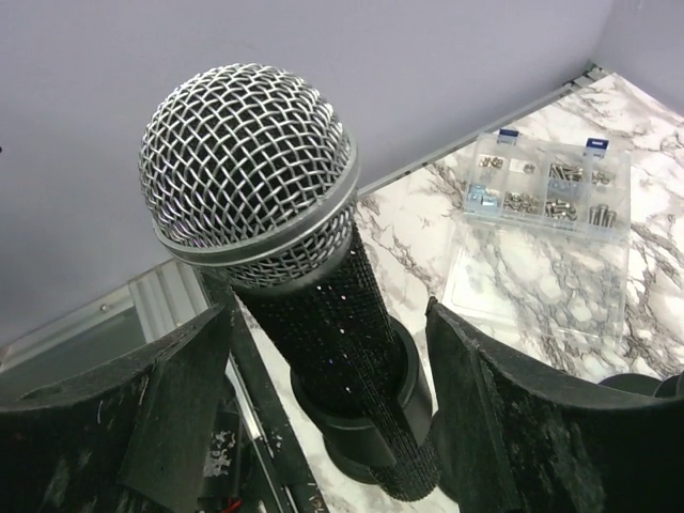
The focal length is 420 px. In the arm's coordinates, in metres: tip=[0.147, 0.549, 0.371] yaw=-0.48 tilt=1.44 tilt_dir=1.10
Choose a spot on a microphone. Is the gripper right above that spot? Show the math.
Microphone: at (248, 162)
Going straight down, the gripper lands at: (327, 314)
Gap right in the image ≈ -0.005 m
Gap up in the image ≈ -0.001 m
Image right, in the arm's axes = (cos(yaw), sin(yaw)) = (cos(-0.48), sin(-0.48)) = (0.887, -0.462)
Image up, in the arm's axes = (-sin(yaw), cos(yaw)) = (0.462, 0.887)
Move = gap right × image right + gap up × image up = -0.005 × (0.887, -0.462) + (-0.001) × (0.462, 0.887) = (-0.005, 0.001) m
New position = tip + move = (0.147, 0.549) + (-0.005, 0.001) = (0.142, 0.550) m
Distance to move = √((-0.005)² + 0.001²) = 0.005 m
Lined up (within 0.02 m)? 0.005 < 0.02, so yes
